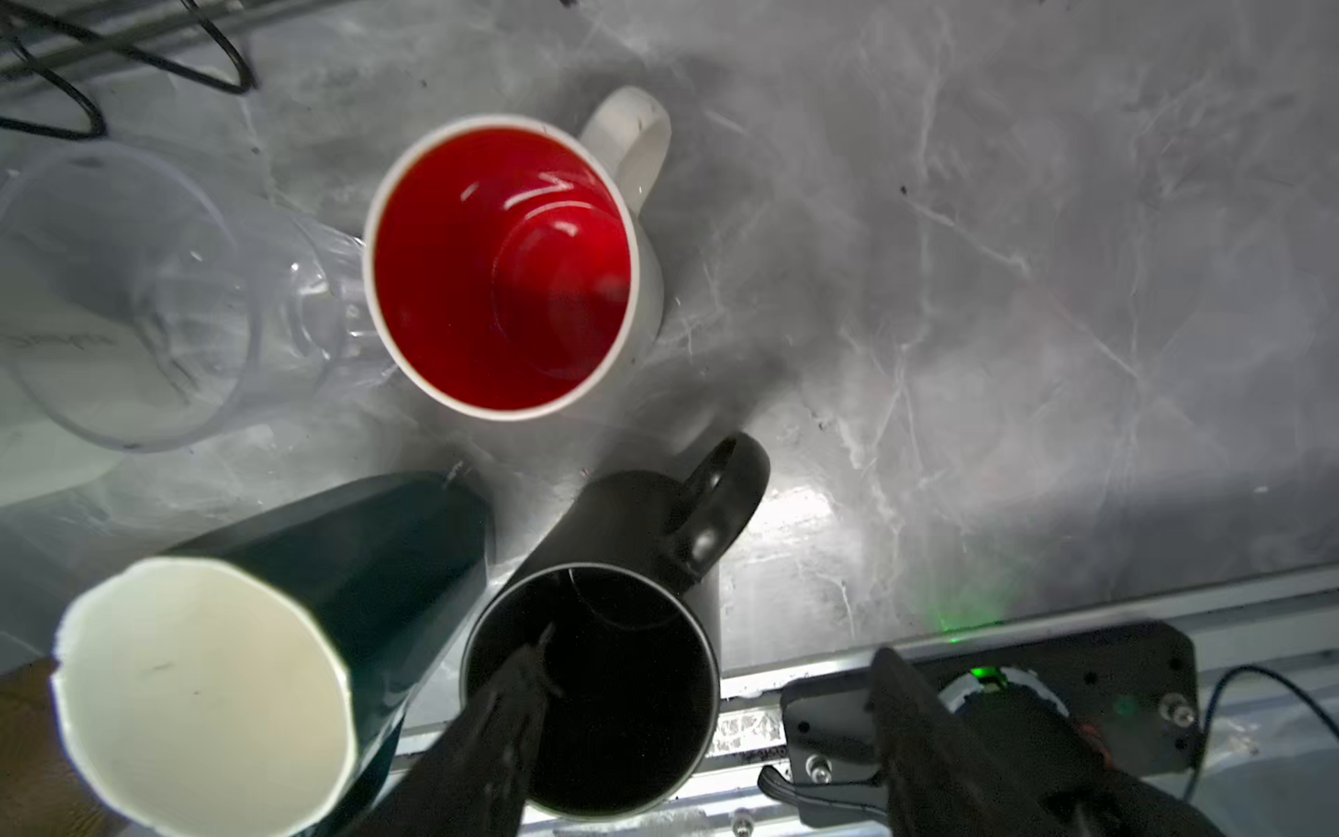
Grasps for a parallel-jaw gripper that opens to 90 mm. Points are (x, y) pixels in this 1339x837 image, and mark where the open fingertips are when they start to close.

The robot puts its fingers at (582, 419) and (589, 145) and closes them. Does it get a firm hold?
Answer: Yes

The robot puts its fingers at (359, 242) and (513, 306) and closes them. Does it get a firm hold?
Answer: Yes

